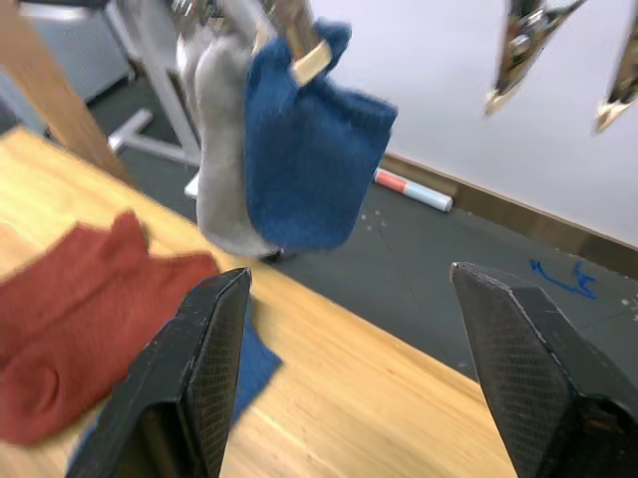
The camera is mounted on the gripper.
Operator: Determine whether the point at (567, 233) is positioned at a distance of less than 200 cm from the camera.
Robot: yes
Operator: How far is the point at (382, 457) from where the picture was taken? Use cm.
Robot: approx. 26.9 cm
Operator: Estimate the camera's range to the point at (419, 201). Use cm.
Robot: approx. 123.7 cm
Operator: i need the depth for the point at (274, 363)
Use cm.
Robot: approx. 31.5 cm
